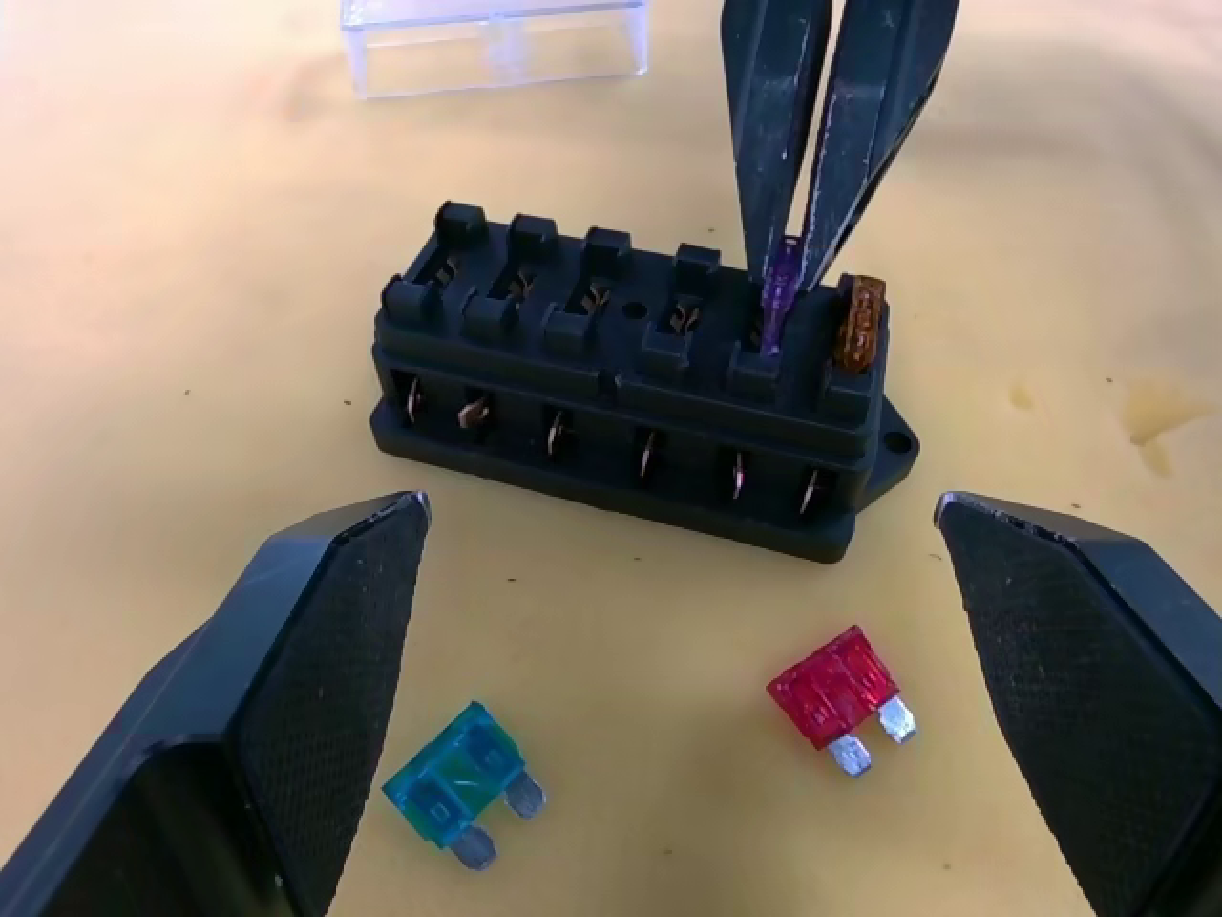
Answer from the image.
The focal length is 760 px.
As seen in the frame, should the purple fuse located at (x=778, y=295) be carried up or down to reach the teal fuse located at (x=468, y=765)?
down
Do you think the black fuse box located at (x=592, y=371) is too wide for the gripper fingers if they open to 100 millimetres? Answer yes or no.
no
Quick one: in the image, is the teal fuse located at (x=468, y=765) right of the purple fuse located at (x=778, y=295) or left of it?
left
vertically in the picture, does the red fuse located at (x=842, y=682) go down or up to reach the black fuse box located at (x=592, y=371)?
up
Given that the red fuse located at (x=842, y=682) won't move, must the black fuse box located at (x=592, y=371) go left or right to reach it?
right
